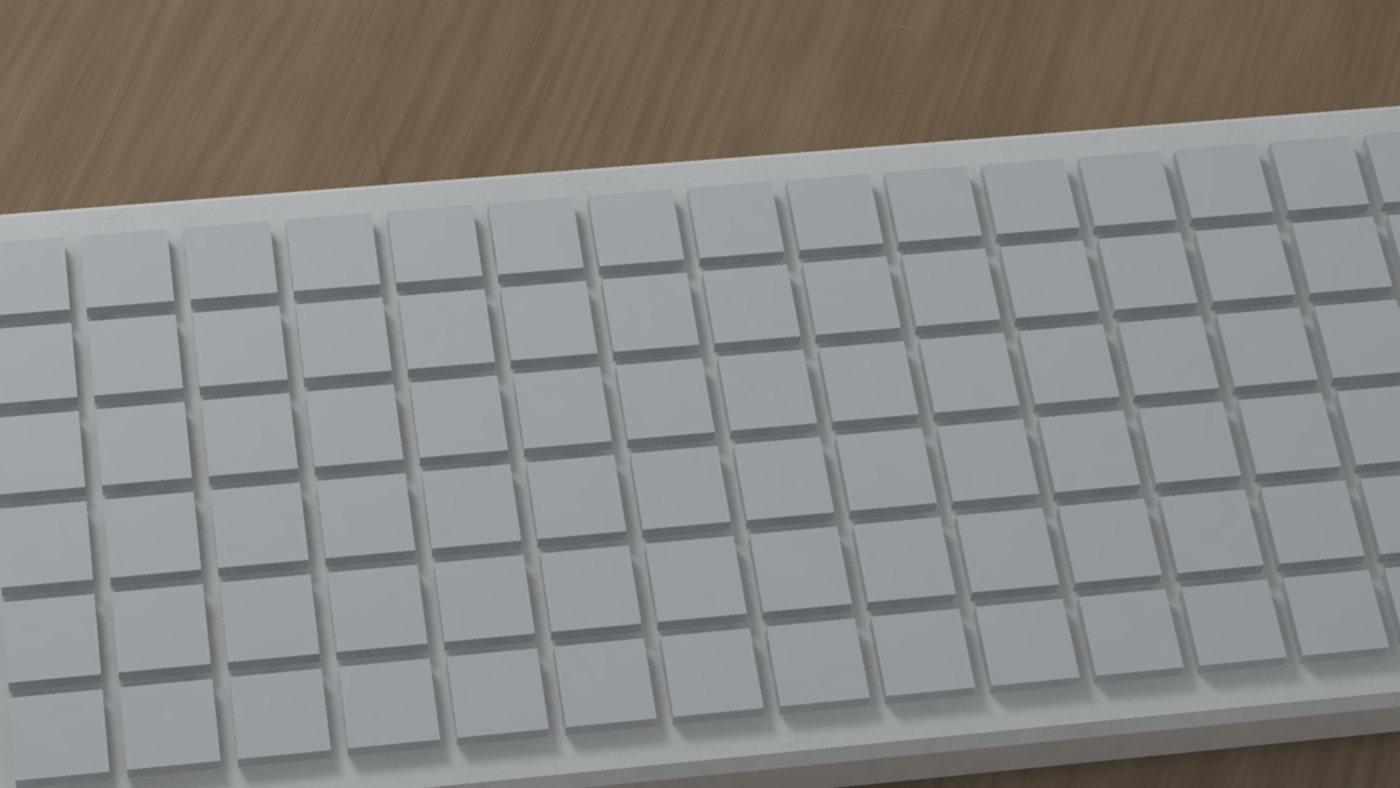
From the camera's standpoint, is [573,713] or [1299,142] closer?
[573,713]

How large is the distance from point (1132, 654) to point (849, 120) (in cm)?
13.6

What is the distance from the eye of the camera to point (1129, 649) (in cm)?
74.9

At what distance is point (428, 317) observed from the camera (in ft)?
2.541

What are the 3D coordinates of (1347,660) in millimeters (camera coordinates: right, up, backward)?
(116, -48, -755)

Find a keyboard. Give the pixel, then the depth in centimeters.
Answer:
[711, 467], 76.2 centimeters

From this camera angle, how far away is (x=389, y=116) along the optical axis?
2.686 feet

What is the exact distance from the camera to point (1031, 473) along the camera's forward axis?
0.767 metres

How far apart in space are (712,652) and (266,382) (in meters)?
0.097

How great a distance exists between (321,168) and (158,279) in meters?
0.051

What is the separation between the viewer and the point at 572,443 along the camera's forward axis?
0.762 meters

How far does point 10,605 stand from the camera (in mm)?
736

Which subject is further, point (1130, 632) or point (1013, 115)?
point (1013, 115)

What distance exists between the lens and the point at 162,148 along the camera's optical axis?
81.0cm

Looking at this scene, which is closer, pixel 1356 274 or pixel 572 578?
pixel 572 578

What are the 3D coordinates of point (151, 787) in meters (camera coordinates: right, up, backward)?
(-0.094, -0.068, -0.723)

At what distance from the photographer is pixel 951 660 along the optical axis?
745 mm
